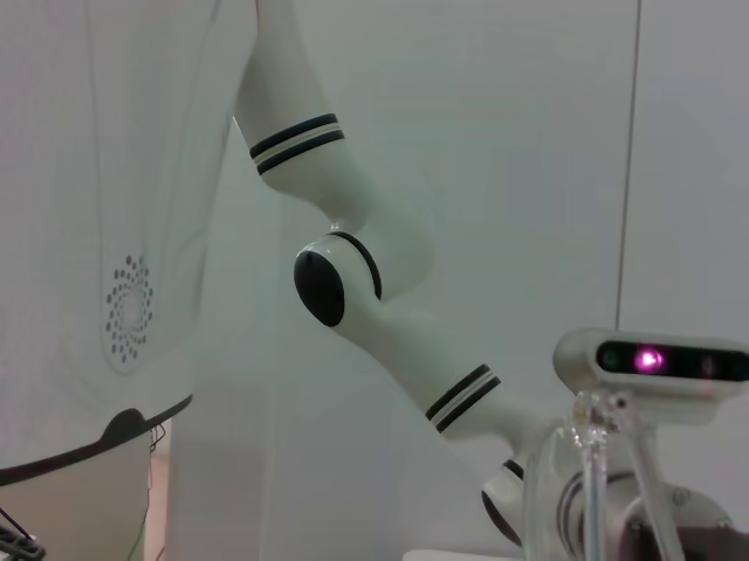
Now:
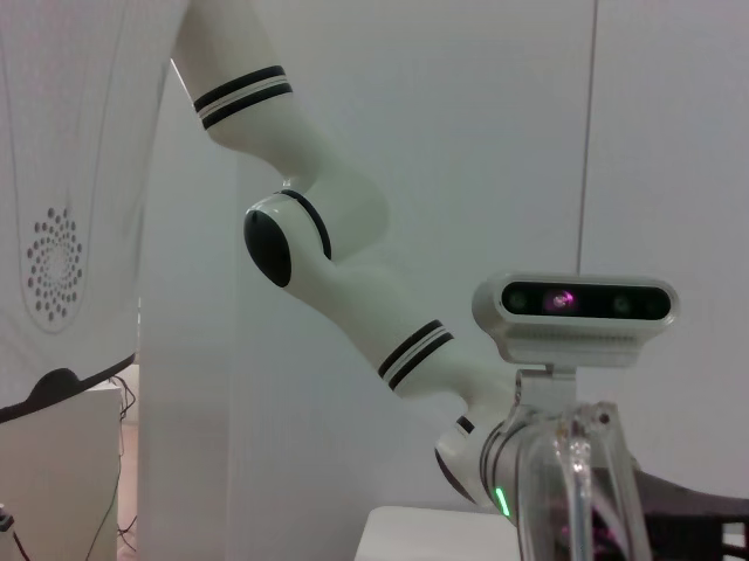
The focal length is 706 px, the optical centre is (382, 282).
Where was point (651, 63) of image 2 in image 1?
[690, 109]
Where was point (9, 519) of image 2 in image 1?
[42, 551]
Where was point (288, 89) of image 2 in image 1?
[340, 136]
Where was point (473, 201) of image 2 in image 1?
[511, 243]
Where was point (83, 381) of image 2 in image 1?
[148, 421]
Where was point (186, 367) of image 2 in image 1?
[219, 401]
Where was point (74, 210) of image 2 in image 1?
[148, 258]
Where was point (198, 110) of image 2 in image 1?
[253, 156]
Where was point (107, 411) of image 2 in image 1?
[141, 448]
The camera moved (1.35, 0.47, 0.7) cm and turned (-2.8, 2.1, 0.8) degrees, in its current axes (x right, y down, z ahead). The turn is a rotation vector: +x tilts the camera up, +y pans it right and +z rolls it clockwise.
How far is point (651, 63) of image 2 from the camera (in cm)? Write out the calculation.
Same point in image 1: (690, 109)
Lens distortion: small
With the camera's turn undone = (690, 109) rotated by (2.8, -2.1, -0.8) degrees = (661, 71)
Shift in x = 661 - 651 = 10 px
Pixels from centre = 661 - 382 = 279 px
Depth = (focal length · move right - pixels from centre · move ahead) / shift = (706 · 1.35 - 279 · 0.7) / 10 = (953.1 - 195.3) / 10 = 757.8 / 10 = 75.8 cm
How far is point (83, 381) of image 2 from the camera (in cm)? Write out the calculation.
Same point in image 1: (148, 421)
Lens distortion: small
With the camera's turn undone = (148, 421) rotated by (2.8, -2.1, -0.8) degrees = (123, 390)
Shift in x = 123 - 83 = 40 px
Pixels from centre = 123 - 382 = -259 px
Depth = (focal length · move right - pixels from centre · move ahead) / shift = (706 · 1.35 - (-259) · 0.7) / 40 = (953.1 - (-181.3)) / 40 = 1134.4 / 40 = 28.4 cm
